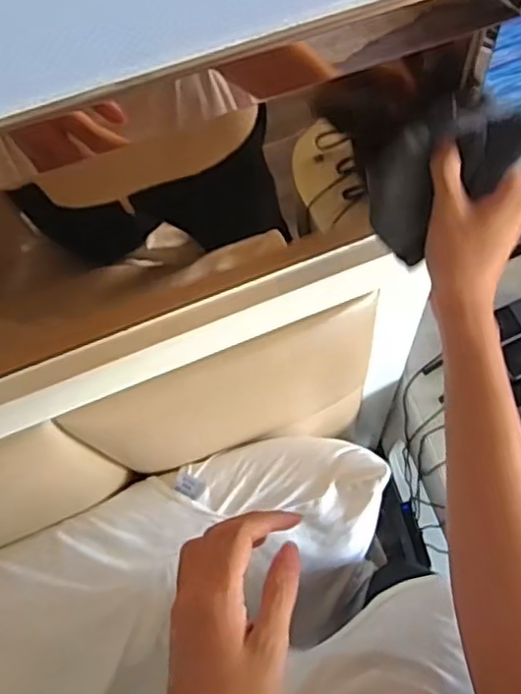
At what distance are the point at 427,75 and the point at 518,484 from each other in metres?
0.268

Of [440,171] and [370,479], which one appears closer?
[440,171]

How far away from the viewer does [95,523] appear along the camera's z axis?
30.18 inches

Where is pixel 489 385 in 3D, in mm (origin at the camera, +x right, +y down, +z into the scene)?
(143, 24, 391)

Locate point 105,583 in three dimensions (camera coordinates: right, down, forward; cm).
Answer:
(-16.3, 25.5, 74.6)

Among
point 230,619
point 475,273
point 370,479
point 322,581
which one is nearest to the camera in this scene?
point 230,619

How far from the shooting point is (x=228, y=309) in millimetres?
560

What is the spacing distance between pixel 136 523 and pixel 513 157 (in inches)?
22.22

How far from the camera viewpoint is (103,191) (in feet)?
2.880

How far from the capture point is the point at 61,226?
3.638 feet

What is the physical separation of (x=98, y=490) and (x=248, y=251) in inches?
13.41

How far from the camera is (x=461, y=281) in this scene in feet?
1.302

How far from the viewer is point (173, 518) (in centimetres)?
75.5

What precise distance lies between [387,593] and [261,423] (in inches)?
10.70

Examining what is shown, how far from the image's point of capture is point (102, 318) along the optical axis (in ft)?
2.770

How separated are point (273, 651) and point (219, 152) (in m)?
0.651

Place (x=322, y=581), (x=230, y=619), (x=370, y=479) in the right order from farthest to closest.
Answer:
1. (x=322, y=581)
2. (x=370, y=479)
3. (x=230, y=619)

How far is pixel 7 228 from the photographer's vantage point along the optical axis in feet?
3.672

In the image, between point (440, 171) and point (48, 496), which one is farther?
point (48, 496)

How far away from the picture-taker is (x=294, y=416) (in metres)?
0.868

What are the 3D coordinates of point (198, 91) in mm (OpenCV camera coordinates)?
(-64, -272, 701)

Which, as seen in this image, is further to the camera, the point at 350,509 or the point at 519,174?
the point at 350,509

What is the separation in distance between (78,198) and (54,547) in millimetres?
431
